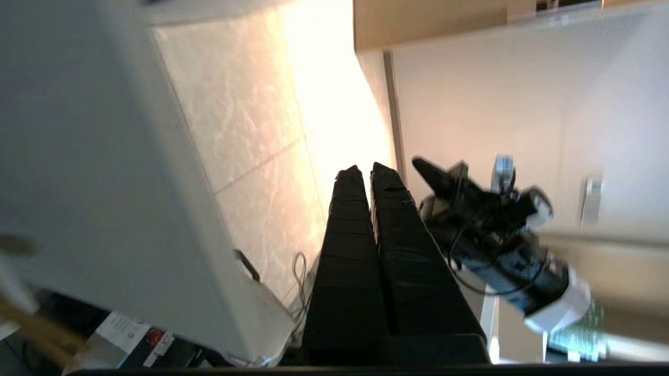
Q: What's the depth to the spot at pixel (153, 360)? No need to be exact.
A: Approximately 73 centimetres.
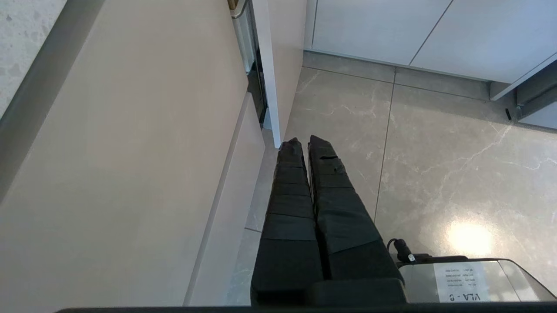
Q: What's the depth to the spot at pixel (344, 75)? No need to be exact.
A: Approximately 99 centimetres.
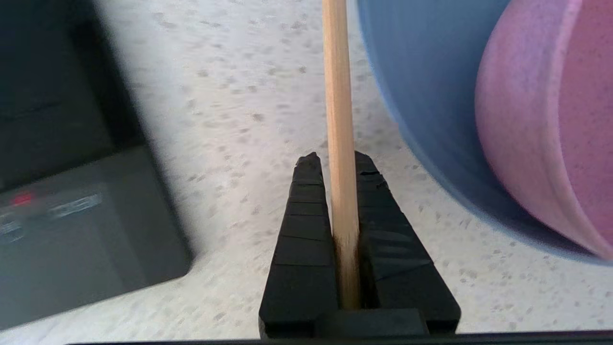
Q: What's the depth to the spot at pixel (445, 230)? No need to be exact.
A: Approximately 16 centimetres.
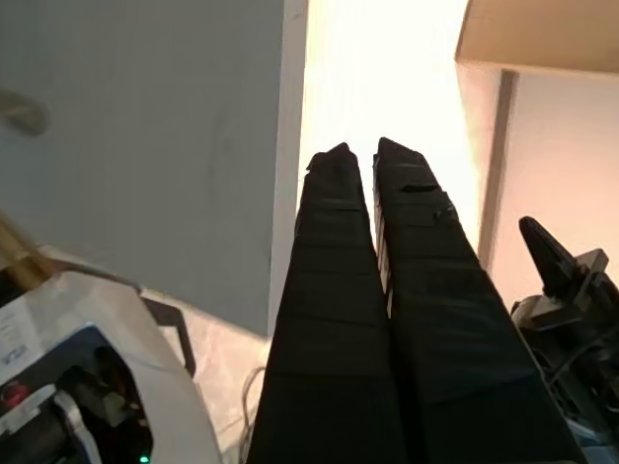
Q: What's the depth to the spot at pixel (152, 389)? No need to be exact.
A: Approximately 98 centimetres.
